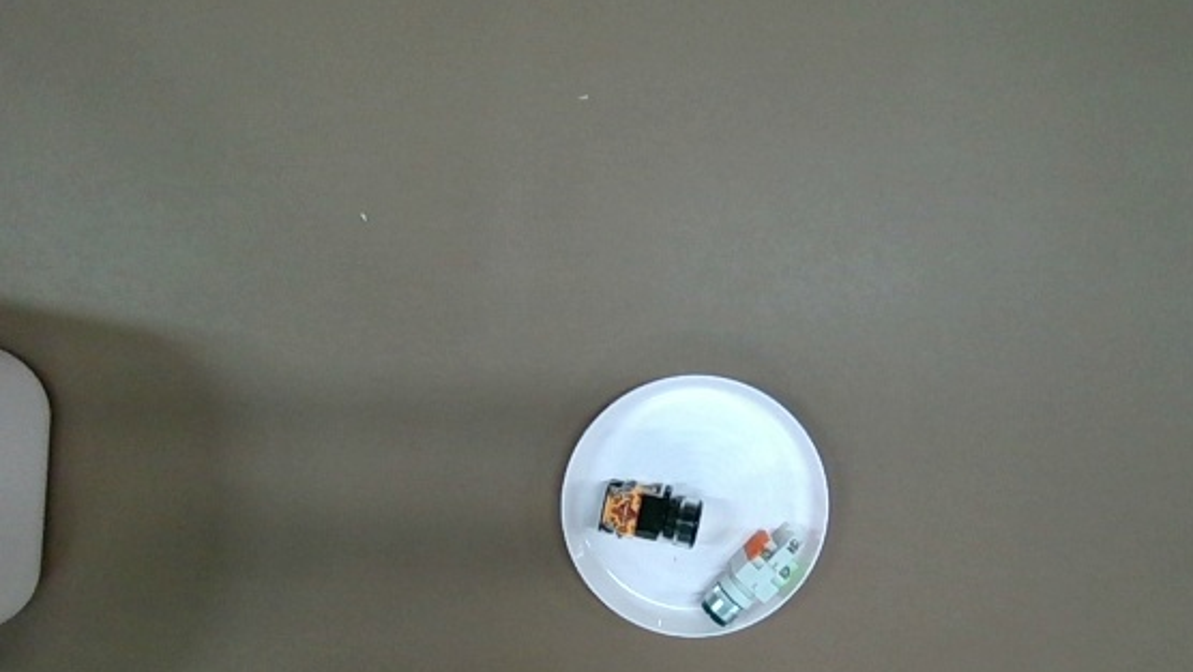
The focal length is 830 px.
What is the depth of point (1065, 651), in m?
0.615
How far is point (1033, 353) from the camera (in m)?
0.583
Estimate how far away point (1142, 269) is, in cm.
57.8
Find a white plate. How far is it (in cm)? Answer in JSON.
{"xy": [709, 436], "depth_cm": 57.9}
